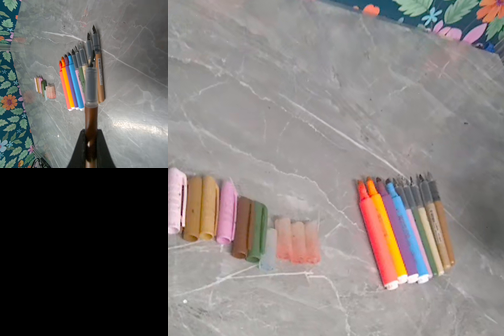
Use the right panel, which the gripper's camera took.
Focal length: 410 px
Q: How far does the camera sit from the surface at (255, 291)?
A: Roughly 13.8 inches.
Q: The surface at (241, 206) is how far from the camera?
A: Roughly 14.9 inches.
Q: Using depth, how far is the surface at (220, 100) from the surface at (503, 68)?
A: Roughly 25.3 inches.
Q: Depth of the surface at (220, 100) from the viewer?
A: Roughly 17.5 inches.
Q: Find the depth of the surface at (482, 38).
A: Roughly 36.3 inches.
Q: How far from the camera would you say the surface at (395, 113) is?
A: Roughly 24.4 inches.
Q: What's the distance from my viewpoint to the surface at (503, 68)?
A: Roughly 35.5 inches.
